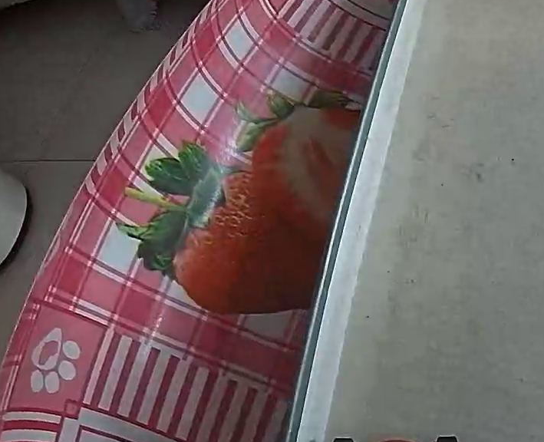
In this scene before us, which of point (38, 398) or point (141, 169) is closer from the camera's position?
point (38, 398)

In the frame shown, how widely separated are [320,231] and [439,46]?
0.09 metres

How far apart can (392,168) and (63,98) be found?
4.063ft

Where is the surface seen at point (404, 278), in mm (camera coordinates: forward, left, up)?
(135, -39, -17)

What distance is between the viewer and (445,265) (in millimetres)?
133

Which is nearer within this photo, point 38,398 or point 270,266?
point 38,398

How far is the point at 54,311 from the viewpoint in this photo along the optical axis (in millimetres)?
114

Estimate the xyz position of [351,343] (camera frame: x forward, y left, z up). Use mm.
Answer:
(132, -23, -35)

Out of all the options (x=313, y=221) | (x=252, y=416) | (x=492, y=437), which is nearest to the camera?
(x=492, y=437)

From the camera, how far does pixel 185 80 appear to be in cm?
14.1

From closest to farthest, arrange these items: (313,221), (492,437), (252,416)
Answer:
1. (492,437)
2. (252,416)
3. (313,221)

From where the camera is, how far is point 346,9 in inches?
7.27

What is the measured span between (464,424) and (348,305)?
0.05m

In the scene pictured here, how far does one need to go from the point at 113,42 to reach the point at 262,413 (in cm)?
129.5

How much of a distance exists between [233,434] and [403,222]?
0.08 metres

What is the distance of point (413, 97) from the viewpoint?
16.3 centimetres

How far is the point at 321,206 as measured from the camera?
156 mm

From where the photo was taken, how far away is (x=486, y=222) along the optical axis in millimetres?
135

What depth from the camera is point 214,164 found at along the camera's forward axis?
0.15 meters

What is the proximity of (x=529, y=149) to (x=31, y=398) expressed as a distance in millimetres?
169

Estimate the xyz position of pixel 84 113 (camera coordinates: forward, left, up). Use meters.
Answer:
(1.114, 0.480, 0.286)

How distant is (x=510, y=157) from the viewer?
14.2 cm

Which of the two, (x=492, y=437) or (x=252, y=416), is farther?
(x=252, y=416)
